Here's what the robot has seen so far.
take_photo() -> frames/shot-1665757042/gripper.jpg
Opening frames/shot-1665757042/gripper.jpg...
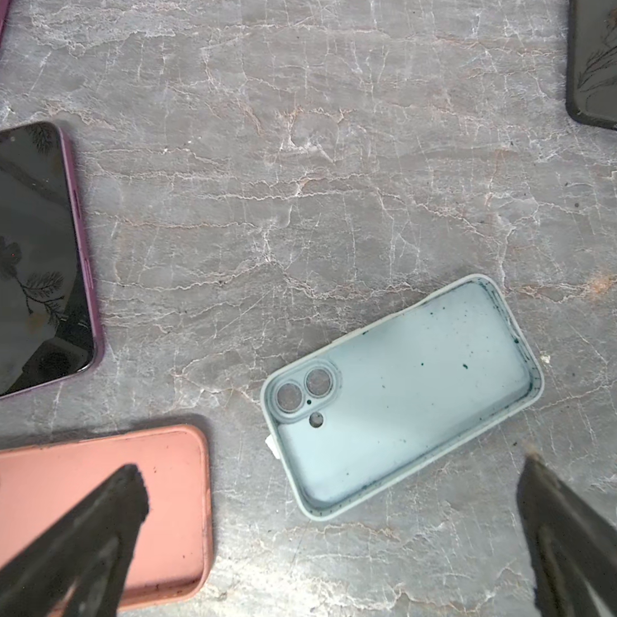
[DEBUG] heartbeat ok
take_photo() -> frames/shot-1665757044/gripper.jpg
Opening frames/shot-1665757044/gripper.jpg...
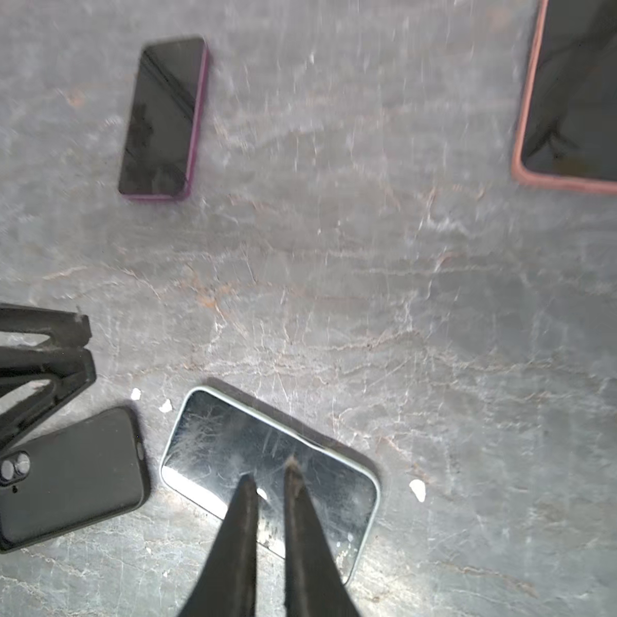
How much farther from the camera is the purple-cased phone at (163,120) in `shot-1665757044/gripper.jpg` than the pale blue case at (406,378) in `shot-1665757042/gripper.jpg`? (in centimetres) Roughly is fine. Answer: 10cm.
